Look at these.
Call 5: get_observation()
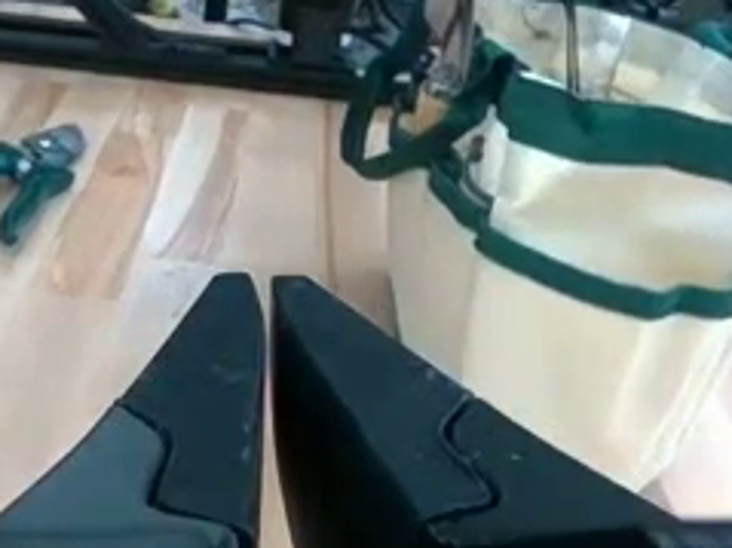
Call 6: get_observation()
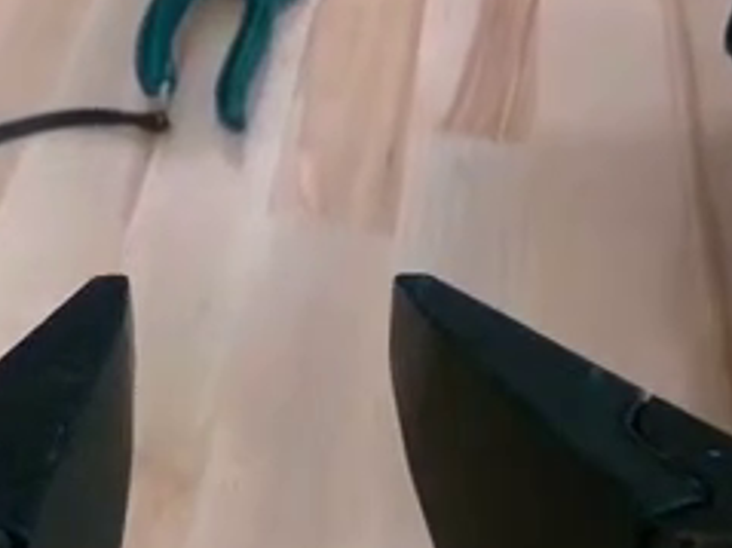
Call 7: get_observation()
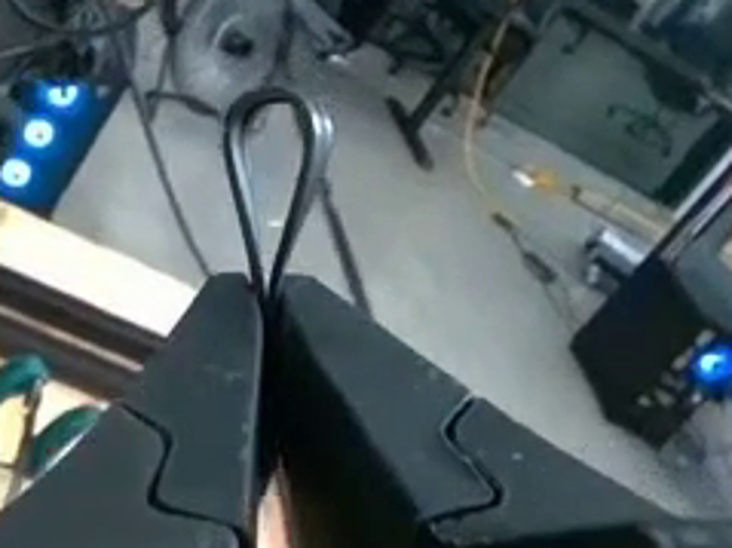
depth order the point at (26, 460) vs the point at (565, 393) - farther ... point at (565, 393)
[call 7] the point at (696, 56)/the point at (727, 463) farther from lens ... point at (696, 56)
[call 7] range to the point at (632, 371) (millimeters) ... 3456
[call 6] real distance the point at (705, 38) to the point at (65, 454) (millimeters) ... 382
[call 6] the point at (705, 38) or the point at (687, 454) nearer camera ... point at (687, 454)
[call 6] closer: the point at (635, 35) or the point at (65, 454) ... point at (65, 454)
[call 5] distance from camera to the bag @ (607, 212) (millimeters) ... 294
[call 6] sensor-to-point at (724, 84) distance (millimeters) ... 389
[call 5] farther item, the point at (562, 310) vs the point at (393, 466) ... point at (562, 310)
